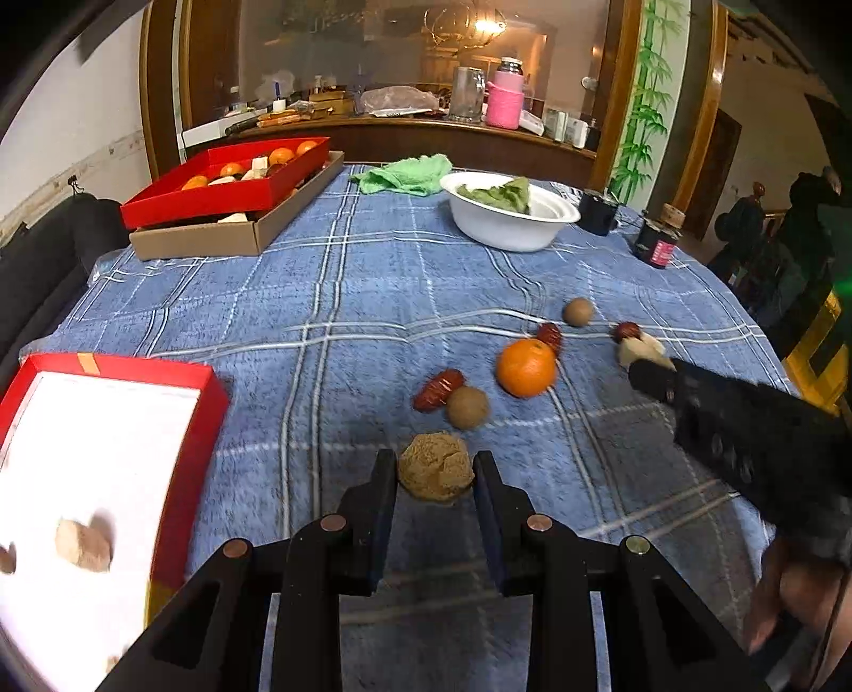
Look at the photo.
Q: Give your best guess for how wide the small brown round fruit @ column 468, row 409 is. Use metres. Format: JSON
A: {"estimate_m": 0.02}
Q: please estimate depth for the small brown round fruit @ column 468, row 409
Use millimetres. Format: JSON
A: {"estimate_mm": 161}
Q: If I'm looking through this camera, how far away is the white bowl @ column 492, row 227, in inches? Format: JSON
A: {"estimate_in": 11}
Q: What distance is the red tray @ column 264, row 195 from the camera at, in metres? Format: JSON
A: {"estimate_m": 0.26}
